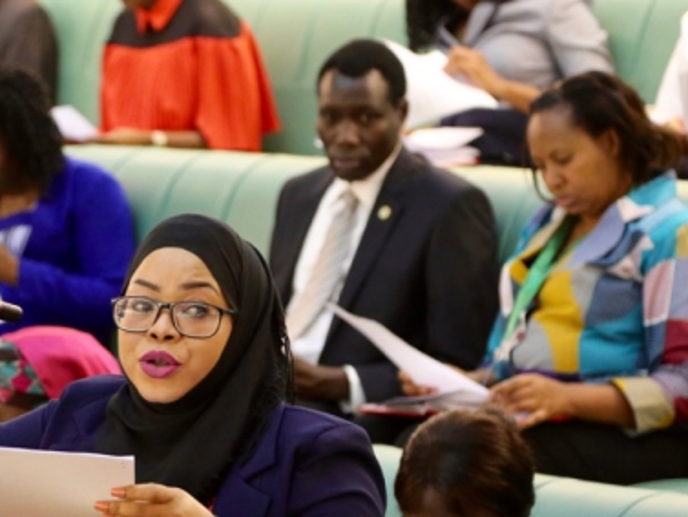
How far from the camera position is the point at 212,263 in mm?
4264

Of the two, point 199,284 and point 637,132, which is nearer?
point 199,284

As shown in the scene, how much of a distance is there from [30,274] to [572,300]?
1.83 metres

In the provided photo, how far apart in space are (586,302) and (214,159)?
7.15ft

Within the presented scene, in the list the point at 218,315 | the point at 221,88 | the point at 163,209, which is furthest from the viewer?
the point at 221,88

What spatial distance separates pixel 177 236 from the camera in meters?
4.30

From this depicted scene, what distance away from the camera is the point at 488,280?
762 centimetres

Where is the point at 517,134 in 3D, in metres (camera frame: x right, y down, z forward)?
(0.37, -0.27, 9.06)

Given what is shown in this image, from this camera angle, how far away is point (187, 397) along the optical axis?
433 centimetres

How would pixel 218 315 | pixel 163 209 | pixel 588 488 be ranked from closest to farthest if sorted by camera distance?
pixel 218 315
pixel 588 488
pixel 163 209

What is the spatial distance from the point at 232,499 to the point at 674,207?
292 cm

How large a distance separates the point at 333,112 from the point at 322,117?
41 mm

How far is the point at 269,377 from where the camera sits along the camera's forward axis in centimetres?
442

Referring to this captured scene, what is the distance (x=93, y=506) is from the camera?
3.70 meters

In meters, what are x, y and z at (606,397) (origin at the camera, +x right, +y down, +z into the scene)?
(0.42, 0.22, 6.83)

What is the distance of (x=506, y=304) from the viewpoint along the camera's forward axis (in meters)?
7.44

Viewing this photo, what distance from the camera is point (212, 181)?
8.99 m

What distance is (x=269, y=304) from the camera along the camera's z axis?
174 inches

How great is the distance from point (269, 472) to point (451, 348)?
3.30 m

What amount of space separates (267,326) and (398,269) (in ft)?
10.7

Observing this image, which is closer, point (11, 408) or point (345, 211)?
point (11, 408)

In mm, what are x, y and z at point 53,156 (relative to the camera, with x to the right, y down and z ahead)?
(-628, -222, 9131)

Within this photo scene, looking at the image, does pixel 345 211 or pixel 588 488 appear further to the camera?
pixel 345 211
